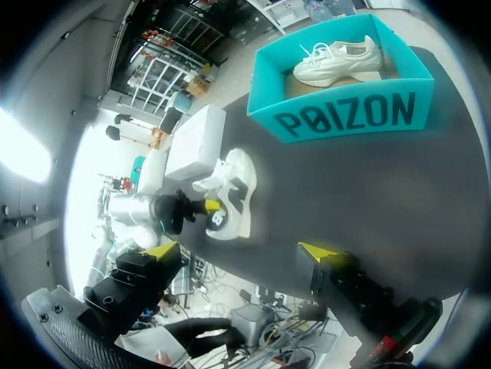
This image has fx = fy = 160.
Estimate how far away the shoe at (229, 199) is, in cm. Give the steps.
Actual size ≈ 24.2 cm
Endpoints: (218, 160), (241, 236)
Apparent size = √((241 − 218)² + (236 − 160)²) = 79 px
Distance from the camera = focal length × actual size / apparent size = 160 × 24.2 / 79 = 49.0 cm
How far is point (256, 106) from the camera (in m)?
0.363
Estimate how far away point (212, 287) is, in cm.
161.0
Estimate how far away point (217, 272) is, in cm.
160.7
